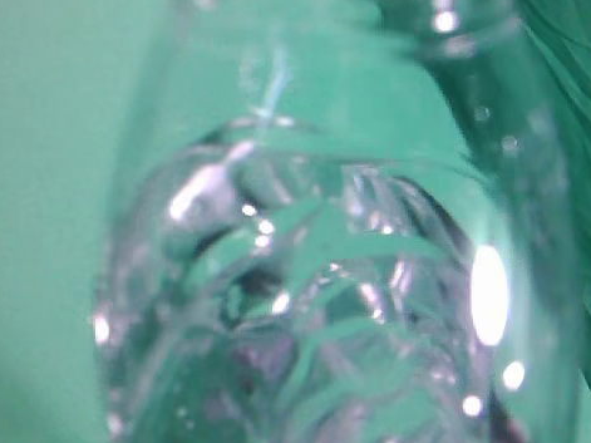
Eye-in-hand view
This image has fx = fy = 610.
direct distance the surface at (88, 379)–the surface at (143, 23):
16 cm
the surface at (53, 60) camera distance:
25 cm
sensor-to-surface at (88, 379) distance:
21 cm
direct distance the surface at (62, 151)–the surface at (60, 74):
3 cm
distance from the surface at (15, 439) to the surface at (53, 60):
14 cm
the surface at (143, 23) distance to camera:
29 cm
